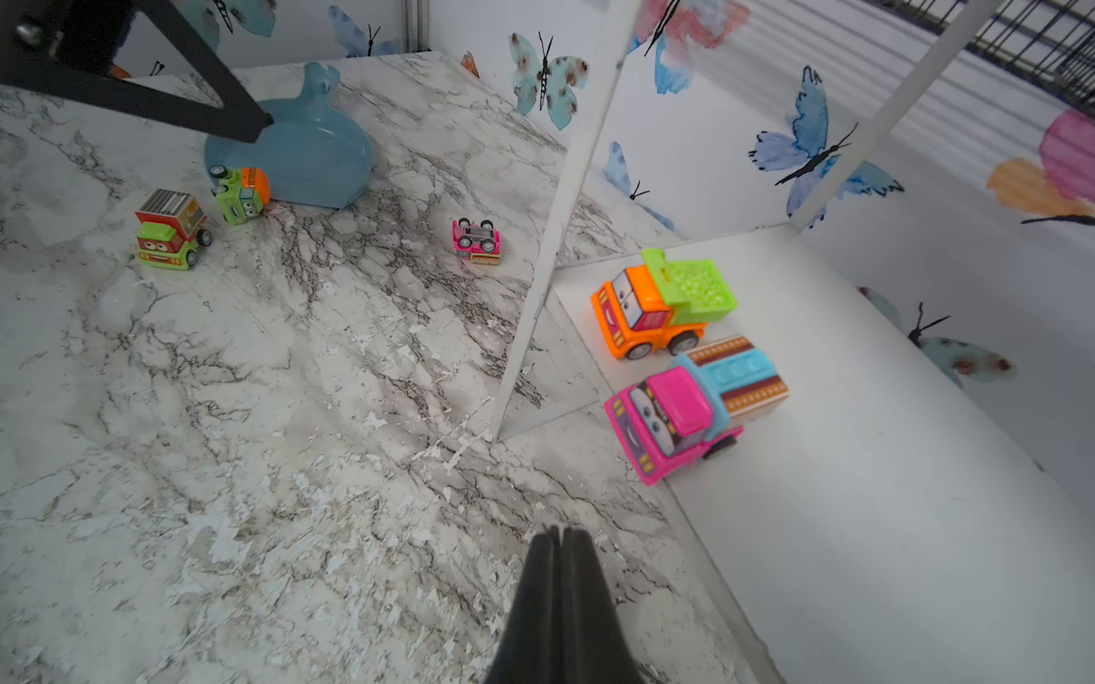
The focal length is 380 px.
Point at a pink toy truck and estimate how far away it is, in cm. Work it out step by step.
Pixel: (477, 240)
Opposite edges: (453, 238), (501, 243)
Apparent size = sqrt((501 - 453)^2 + (243 - 238)^2) = 48 px
Actual size: about 4.8 cm
Depth = focal length * actual size / apparent size = 380 * 4.8 / 48 = 38.0 cm
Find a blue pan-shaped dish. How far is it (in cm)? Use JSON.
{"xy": [313, 153], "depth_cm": 41.1}
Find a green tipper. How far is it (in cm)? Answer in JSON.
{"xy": [690, 283], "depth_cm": 14.8}
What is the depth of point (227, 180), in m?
0.331
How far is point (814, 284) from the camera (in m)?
0.228
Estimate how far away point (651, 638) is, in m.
0.248
